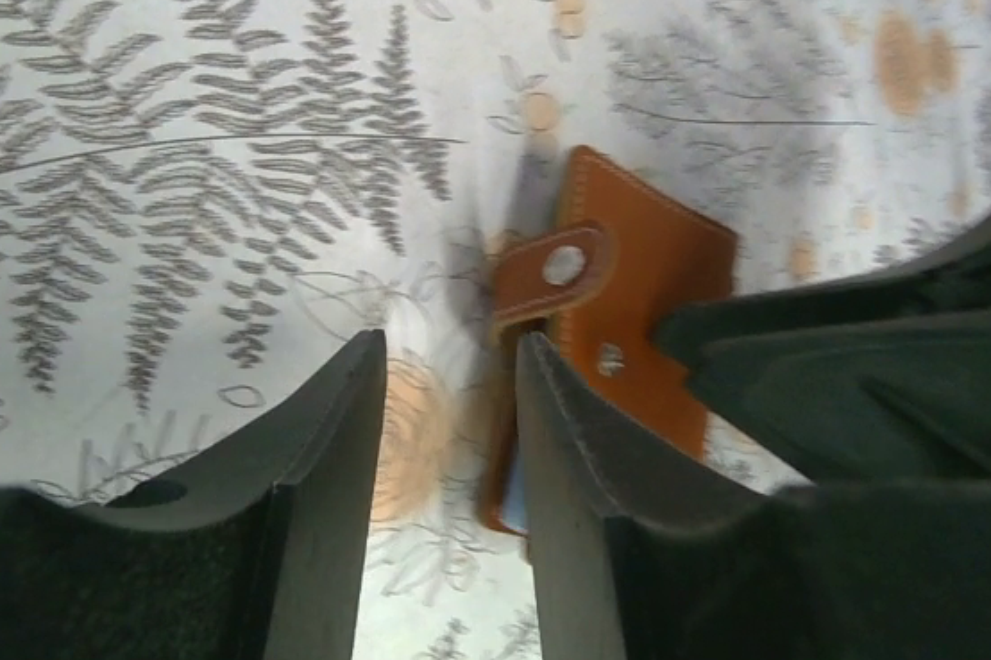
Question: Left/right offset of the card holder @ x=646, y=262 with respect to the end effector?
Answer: right by 5.2 centimetres

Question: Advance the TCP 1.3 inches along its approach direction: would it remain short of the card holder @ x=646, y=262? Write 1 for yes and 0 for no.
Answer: 1

